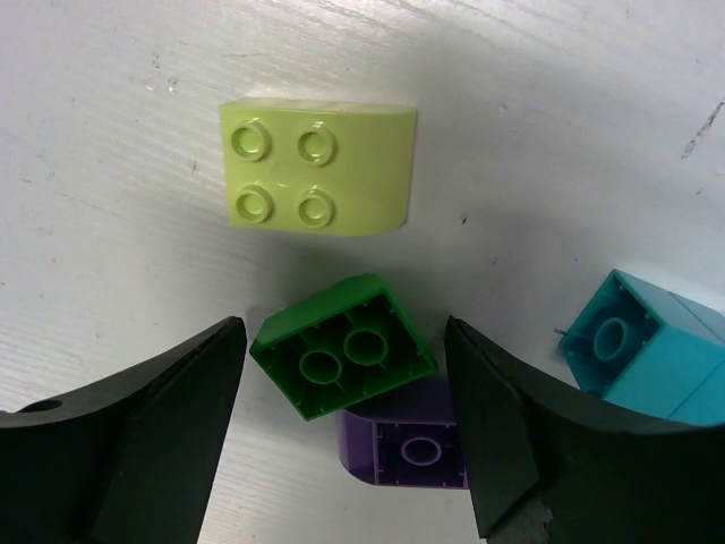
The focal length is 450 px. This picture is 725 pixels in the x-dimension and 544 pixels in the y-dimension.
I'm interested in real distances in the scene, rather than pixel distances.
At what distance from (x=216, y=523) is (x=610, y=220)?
0.214 m

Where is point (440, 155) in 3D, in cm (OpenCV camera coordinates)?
(2.2, -3.4, 12.4)

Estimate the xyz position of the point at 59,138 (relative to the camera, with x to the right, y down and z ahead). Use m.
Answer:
(-0.091, -0.042, 0.131)

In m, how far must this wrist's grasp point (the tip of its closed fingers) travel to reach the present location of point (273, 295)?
0.026

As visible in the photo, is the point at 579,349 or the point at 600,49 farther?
the point at 579,349

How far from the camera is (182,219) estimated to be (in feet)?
0.459

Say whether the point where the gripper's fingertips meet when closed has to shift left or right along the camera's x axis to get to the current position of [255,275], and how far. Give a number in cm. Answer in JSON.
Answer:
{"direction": "left", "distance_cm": 2.9}

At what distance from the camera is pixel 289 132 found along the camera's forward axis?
0.105 meters

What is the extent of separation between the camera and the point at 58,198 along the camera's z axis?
14.1cm

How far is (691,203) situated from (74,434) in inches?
6.01

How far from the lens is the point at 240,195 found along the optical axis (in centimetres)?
11.1

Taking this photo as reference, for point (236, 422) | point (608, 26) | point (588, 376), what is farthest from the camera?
point (236, 422)

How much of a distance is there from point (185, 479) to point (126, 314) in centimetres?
8.1

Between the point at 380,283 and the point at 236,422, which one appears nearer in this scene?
the point at 380,283

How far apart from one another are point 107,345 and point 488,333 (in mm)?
141

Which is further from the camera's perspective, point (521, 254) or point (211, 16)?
point (521, 254)

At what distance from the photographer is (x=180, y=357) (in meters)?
0.104

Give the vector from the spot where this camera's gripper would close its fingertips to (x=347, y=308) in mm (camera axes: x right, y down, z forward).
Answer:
(2, -8, -26)

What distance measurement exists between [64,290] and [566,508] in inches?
6.62

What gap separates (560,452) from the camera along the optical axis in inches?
2.51

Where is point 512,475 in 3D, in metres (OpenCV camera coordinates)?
(0.028, 0.037, 0.083)

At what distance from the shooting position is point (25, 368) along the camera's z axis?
0.580ft

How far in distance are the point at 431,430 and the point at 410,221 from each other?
2.66 inches

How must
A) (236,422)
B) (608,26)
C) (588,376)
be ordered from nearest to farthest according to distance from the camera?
(608,26) < (588,376) < (236,422)

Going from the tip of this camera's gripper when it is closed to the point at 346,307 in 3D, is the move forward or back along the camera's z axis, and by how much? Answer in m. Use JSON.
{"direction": "back", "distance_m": 0.027}

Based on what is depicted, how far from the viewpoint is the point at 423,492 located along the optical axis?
188mm

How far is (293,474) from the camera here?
191 millimetres
